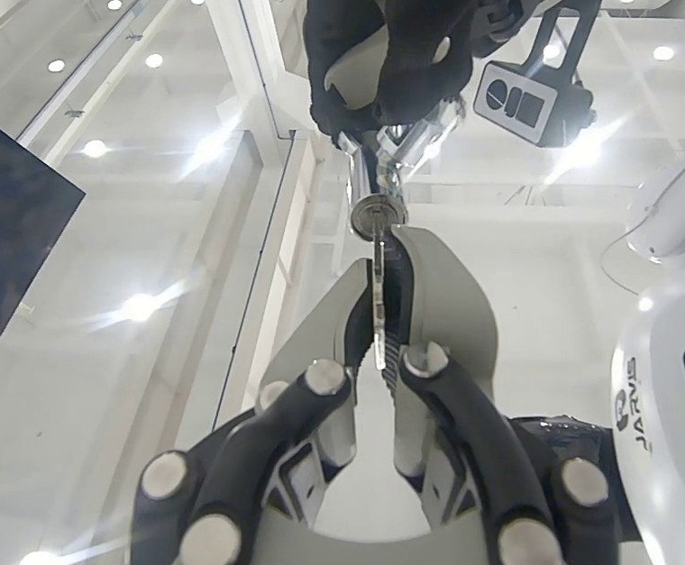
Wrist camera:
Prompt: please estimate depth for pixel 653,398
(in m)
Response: Depth: 0.313m.

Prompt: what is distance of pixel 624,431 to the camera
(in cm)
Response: 34.1cm from the camera.

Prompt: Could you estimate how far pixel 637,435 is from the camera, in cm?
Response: Looks like 32.1cm.

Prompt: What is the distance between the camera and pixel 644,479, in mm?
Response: Depth: 313mm.

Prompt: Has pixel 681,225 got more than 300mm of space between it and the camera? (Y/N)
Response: Y

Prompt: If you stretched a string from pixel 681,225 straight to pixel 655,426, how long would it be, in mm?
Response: That's roughly 249mm.

